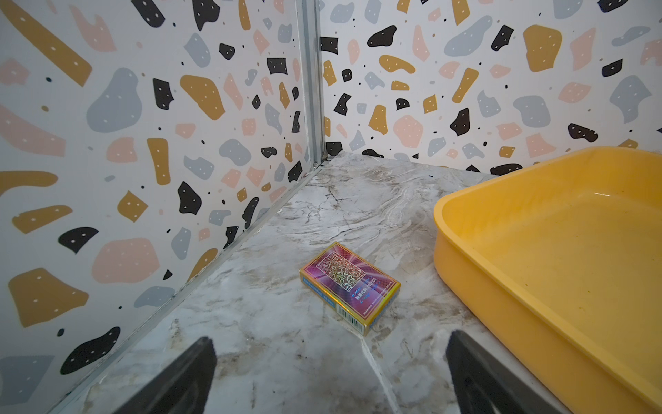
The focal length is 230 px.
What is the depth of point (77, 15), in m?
0.188
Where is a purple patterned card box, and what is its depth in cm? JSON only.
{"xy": [349, 287], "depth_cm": 23.1}
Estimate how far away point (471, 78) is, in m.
0.384
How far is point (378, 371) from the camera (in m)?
0.190
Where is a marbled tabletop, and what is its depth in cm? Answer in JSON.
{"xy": [323, 200], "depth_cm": 39.2}
